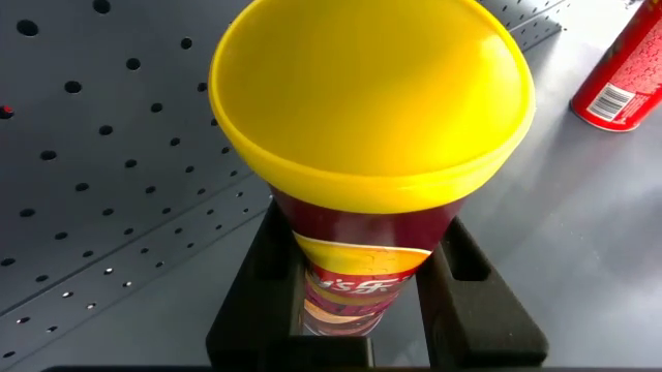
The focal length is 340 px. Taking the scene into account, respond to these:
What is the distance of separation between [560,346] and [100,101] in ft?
1.018

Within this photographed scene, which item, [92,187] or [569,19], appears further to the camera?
[569,19]

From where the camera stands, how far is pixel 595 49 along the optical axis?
0.423 metres

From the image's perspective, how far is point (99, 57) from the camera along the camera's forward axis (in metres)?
0.158

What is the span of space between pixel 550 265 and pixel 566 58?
30.2cm

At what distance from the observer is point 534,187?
0.977 ft

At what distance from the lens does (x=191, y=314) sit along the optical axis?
234 millimetres

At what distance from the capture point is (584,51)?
0.421 metres

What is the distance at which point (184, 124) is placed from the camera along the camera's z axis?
0.207m

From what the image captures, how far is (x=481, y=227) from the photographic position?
27.4 centimetres

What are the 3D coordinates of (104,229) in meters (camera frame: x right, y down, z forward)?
(-0.137, 0.022, 0.201)

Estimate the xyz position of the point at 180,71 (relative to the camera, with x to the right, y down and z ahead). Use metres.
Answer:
(-0.084, -0.069, 0.185)

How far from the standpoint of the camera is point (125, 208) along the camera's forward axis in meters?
0.203

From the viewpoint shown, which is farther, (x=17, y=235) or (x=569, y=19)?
(x=569, y=19)

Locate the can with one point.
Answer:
(362, 155)

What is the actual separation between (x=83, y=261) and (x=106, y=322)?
50 millimetres

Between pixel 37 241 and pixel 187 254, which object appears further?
pixel 187 254

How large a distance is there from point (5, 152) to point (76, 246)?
64 mm
